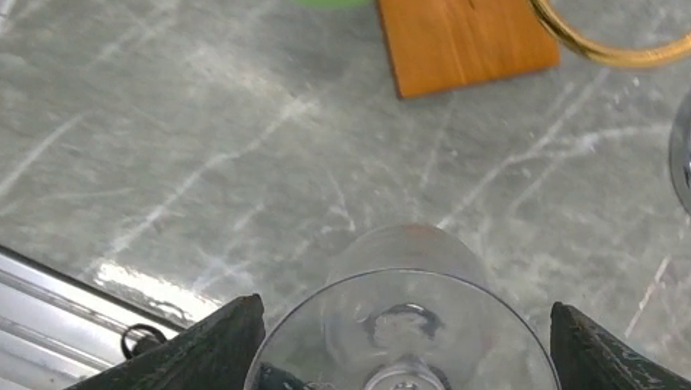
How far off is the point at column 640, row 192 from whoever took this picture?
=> approx. 18.8 inches
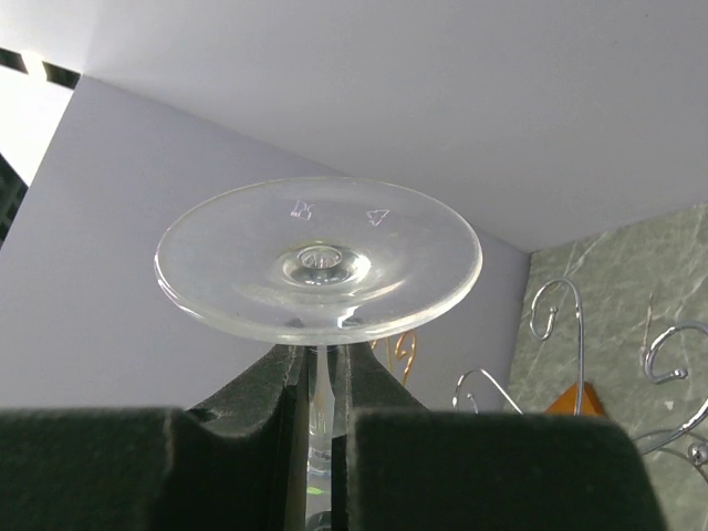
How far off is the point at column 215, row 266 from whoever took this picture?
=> approx. 4.4 inches
